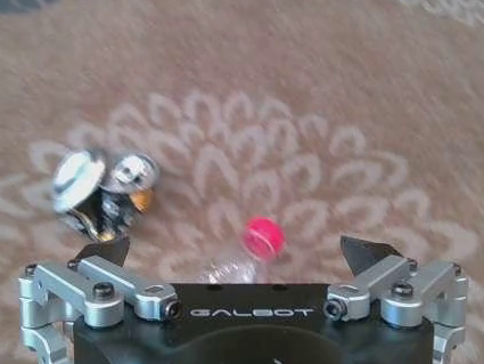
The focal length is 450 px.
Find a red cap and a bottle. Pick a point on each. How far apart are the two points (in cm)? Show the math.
Red cap: pixel (263, 239), depth ≈ 34.5 cm
Bottle: pixel (244, 264), depth ≈ 35.2 cm
Difference in the image plane ≈ 2.6 cm
Depth difference = 35.2 − 34.5 = 0.7 cm
Distance = √(difference in the image plane² + depth difference²) = √(2.6² + 0.7²) = 2.7 cm
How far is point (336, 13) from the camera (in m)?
0.678
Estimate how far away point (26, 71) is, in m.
0.513
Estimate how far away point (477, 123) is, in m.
0.530
